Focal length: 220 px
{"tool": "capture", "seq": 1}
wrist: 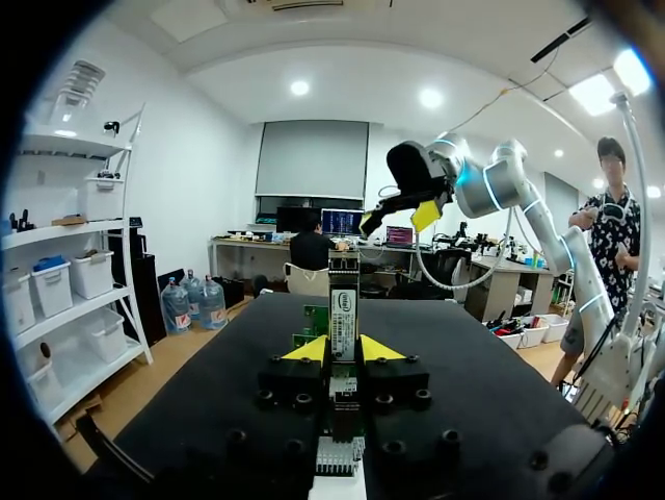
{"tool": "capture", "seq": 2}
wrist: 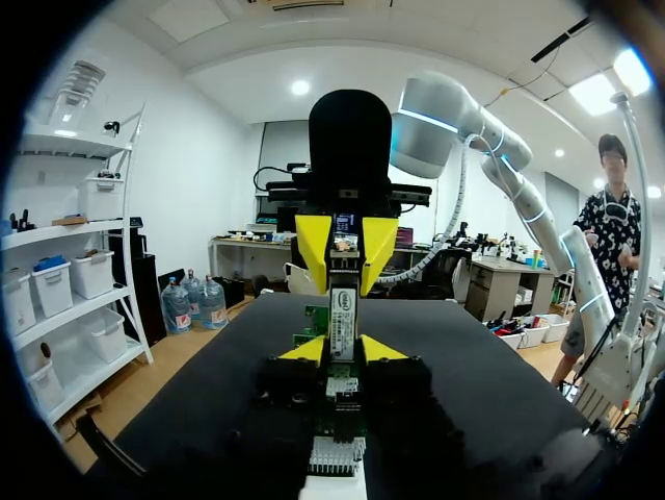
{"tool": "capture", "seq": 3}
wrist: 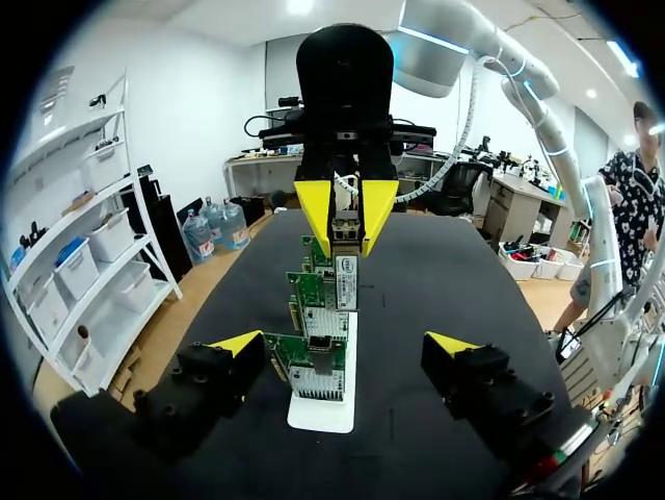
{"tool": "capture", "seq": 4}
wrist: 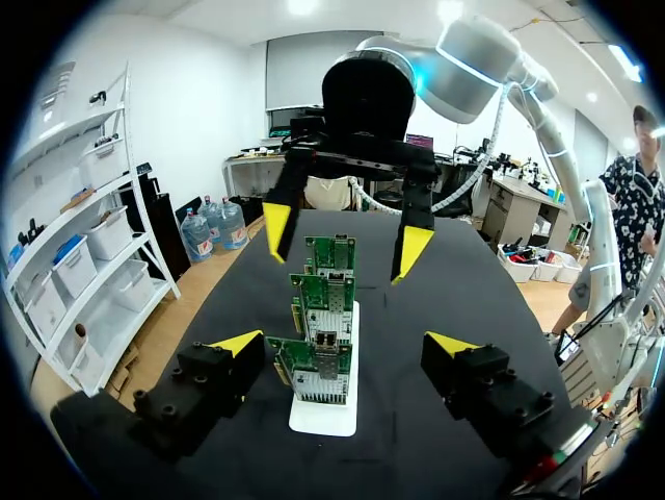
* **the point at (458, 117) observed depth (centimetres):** 22
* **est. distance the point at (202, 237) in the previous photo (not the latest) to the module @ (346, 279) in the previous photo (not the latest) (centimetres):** 197
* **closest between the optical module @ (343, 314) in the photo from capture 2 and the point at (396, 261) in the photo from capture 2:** optical module @ (343, 314) in the photo from capture 2
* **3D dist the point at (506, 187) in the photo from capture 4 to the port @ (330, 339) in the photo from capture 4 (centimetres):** 208
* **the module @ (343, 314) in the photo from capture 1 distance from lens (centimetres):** 11
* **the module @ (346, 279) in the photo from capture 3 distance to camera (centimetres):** 14
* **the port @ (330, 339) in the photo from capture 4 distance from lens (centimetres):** 14
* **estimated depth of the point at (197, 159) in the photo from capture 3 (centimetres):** 189
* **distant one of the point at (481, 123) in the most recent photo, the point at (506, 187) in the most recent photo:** point at (481, 123) in the most recent photo
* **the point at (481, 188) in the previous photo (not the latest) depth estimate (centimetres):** 215
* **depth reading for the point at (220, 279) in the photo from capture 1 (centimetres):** 243
